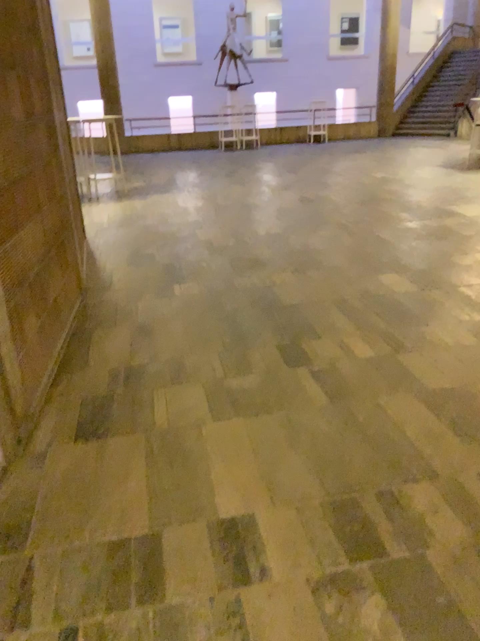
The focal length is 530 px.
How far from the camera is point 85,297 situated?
411 cm

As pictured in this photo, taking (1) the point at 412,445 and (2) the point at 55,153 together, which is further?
(2) the point at 55,153

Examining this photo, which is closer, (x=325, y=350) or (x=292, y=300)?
(x=325, y=350)

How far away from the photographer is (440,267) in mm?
4453

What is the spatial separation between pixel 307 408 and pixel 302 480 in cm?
54

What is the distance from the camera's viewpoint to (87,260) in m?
4.91

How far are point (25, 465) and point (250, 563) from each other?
1.09m

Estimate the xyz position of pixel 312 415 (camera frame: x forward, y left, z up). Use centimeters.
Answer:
(250, -35, -48)

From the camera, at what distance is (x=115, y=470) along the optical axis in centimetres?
219

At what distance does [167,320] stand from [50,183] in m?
1.20

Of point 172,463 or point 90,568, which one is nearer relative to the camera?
point 90,568

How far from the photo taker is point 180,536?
184cm

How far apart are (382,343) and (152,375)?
138 centimetres

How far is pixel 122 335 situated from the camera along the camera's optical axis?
346 cm

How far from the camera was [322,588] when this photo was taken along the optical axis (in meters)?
1.61

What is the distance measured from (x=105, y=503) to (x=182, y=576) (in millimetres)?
480

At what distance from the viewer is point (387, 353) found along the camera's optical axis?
3.05 meters

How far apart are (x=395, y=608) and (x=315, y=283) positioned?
289 cm

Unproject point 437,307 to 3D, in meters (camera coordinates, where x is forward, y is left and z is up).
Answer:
(3.65, -1.37, 0.04)

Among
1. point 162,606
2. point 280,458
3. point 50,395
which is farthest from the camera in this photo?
point 50,395

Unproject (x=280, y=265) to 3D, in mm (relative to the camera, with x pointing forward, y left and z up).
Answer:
(4645, -362, 422)

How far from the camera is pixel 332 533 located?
71.3 inches

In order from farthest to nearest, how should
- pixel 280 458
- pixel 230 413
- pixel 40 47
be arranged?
pixel 40 47, pixel 230 413, pixel 280 458
